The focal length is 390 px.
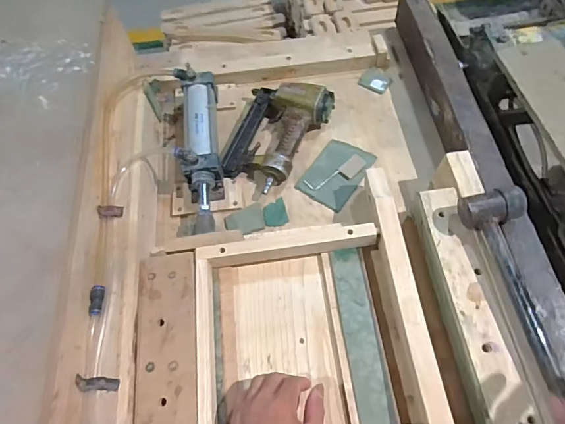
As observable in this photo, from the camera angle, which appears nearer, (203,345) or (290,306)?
(203,345)

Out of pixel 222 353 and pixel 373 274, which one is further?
pixel 373 274

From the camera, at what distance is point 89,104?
24.52 inches

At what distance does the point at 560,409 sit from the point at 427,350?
5.82 inches

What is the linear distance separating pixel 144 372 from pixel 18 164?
0.34m

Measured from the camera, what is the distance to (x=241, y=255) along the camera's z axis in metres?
0.59

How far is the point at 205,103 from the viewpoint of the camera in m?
0.71

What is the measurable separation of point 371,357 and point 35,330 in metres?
0.42

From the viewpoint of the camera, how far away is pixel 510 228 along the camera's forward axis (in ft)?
1.85

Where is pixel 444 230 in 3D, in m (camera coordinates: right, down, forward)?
(0.238, 0.027, 0.576)

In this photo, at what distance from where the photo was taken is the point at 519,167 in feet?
2.24

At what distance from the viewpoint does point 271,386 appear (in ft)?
1.58

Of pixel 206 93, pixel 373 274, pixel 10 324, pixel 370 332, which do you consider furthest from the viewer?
pixel 206 93

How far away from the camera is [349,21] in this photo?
139.9 centimetres

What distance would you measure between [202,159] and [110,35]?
0.33 meters

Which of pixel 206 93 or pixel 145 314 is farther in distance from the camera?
pixel 206 93

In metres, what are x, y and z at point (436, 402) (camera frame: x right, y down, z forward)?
(0.185, 0.229, 0.474)

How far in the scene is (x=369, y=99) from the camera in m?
0.79

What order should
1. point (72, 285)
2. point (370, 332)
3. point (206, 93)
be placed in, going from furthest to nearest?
point (206, 93) > point (370, 332) > point (72, 285)

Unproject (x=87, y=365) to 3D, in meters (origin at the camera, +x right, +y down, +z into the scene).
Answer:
(-0.246, 0.193, 0.498)

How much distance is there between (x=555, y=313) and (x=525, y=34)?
50.7 cm

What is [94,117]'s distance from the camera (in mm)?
631

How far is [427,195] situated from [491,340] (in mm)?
218
